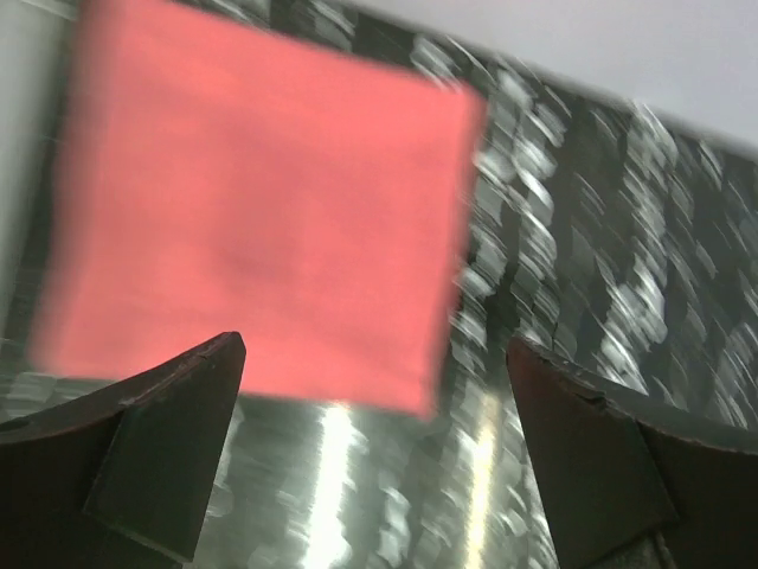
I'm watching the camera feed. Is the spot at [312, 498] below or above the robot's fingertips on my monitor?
The spot at [312, 498] appears below the robot's fingertips in the camera image.
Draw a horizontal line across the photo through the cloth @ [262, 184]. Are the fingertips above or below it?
In the photo, the fingertips are below the cloth @ [262, 184].
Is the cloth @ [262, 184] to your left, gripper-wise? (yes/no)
Yes
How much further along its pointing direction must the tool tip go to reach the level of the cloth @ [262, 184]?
That'd be 19.8cm.
